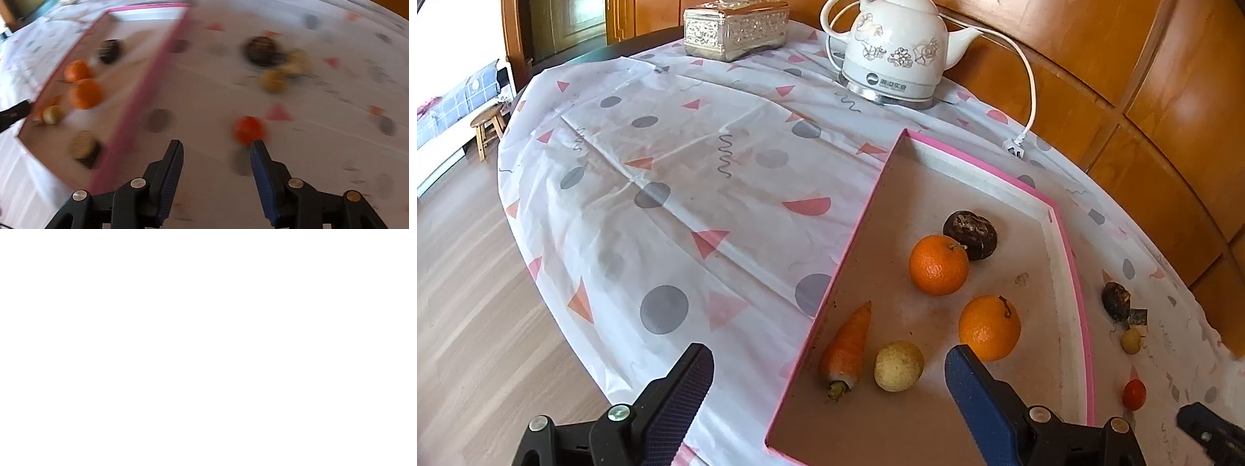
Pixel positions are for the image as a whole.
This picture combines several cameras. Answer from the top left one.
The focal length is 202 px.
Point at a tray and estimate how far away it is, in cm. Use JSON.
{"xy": [142, 92], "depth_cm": 22.0}
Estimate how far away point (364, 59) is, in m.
0.255
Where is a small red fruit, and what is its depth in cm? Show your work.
Position in the image: (248, 130)
Opposite edges: (234, 137), (263, 123)
Apparent size = sqrt((263 - 234)^2 + (137 - 123)^2) = 32 px
Real size ≈ 3.2 cm
Distance = focal length * real size / apparent size = 202 * 3.2 / 32 = 20.2 cm
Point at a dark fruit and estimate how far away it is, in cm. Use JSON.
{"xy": [262, 51], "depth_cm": 24.6}
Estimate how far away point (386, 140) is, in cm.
17.8
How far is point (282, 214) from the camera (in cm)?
6.3
